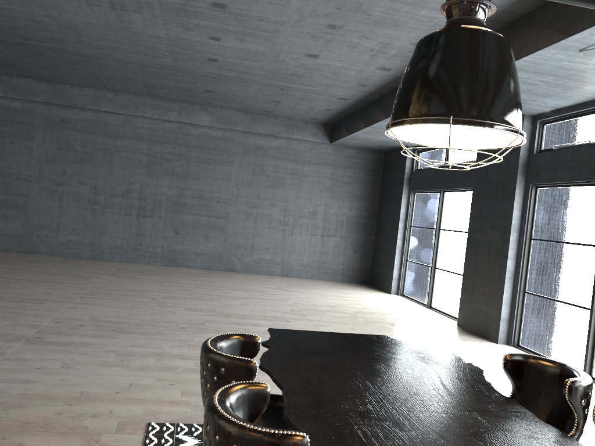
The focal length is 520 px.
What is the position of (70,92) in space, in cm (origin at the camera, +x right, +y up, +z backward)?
(-570, 314, -1293)

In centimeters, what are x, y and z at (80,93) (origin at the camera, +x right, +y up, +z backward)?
(-547, 313, -1298)

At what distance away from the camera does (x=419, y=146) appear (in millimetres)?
12899

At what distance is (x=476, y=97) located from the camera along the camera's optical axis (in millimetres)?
2076

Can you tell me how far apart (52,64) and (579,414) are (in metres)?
11.5

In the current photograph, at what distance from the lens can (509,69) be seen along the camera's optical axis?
7.07 ft

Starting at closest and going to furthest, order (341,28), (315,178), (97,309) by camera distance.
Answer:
(341,28) → (97,309) → (315,178)

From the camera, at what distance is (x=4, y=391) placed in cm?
429

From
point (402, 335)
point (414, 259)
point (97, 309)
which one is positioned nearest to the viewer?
point (97, 309)

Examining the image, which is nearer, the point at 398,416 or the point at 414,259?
the point at 398,416

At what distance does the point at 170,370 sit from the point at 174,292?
15.4ft

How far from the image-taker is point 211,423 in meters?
1.61

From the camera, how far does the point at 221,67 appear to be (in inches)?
380

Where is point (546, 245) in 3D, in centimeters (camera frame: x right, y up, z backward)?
(388, -43, -802)

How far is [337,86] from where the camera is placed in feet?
33.2

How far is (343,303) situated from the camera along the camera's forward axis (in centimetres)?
1086

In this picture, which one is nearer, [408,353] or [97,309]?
[408,353]

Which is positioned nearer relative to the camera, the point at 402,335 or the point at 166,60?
the point at 402,335

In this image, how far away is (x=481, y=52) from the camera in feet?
6.96

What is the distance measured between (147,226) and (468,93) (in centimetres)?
1239

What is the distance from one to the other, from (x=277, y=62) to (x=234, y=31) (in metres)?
1.46

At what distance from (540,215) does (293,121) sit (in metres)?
7.50

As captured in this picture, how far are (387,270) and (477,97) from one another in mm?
11791
